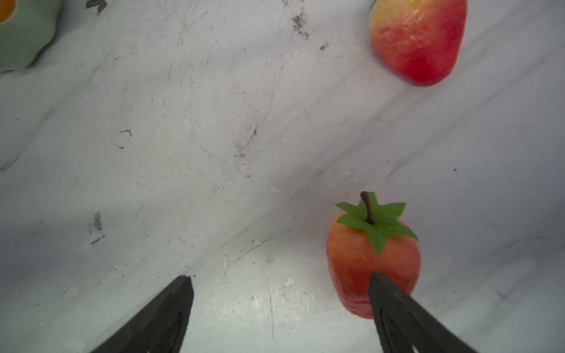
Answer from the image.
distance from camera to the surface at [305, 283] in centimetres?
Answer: 16.5 centimeters
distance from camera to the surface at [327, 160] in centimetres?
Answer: 17.3 centimeters
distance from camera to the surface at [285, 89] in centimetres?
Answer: 18.7 centimeters
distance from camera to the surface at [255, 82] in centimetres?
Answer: 19.3 centimeters
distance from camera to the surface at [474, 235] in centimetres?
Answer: 14.7 centimeters
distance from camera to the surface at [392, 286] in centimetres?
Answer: 8.0 centimeters
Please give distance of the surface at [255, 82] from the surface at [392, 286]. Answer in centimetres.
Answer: 18.1 centimeters
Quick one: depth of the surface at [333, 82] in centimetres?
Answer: 18.0 centimeters
